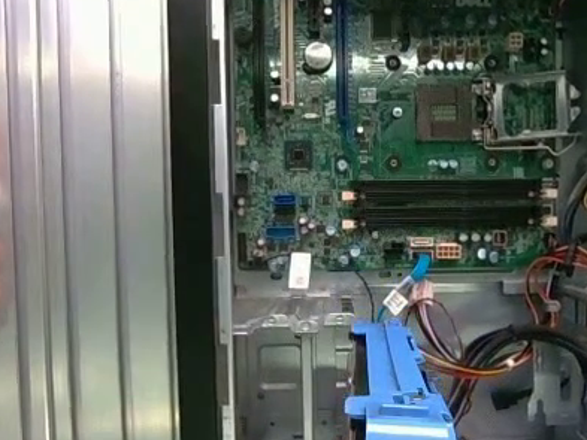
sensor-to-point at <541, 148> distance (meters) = 0.426
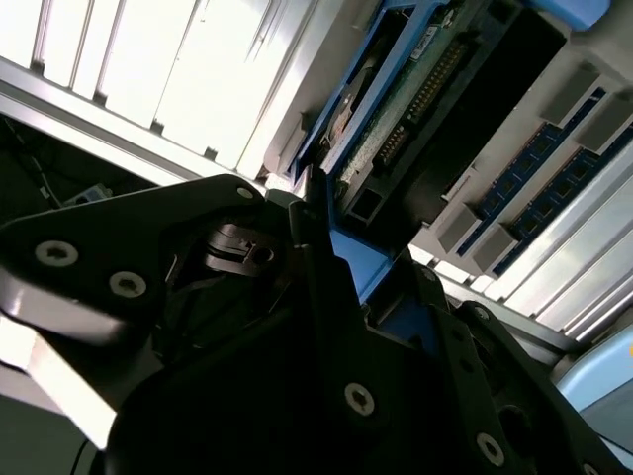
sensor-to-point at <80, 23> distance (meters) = 0.236
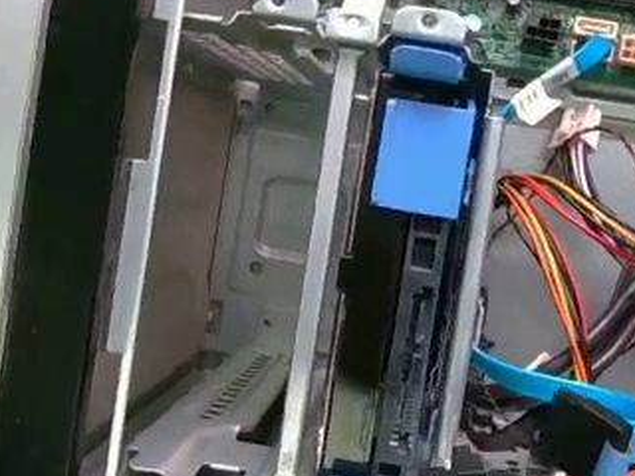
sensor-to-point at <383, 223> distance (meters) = 0.192
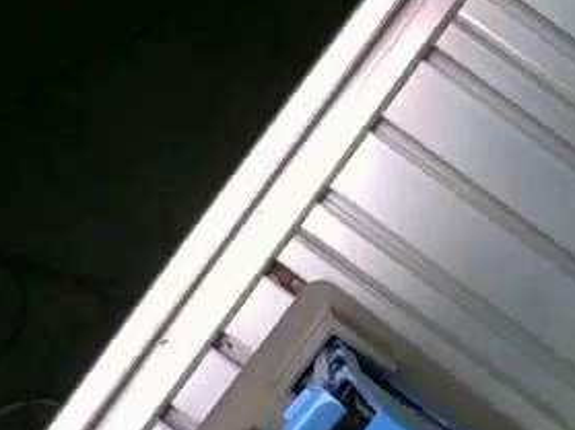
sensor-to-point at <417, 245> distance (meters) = 0.364
